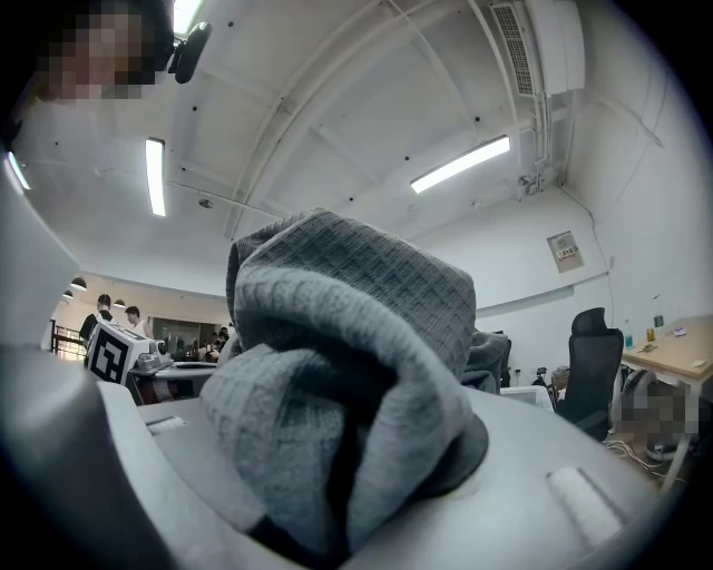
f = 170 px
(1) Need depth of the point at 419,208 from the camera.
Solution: 2.71 meters
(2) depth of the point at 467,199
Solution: 2.26 meters
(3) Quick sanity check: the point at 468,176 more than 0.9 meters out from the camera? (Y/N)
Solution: Y
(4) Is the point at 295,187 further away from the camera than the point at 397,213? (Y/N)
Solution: N
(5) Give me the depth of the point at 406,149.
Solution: 1.76 meters
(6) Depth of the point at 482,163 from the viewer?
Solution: 1.73 meters
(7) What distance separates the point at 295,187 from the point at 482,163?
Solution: 2.79 meters
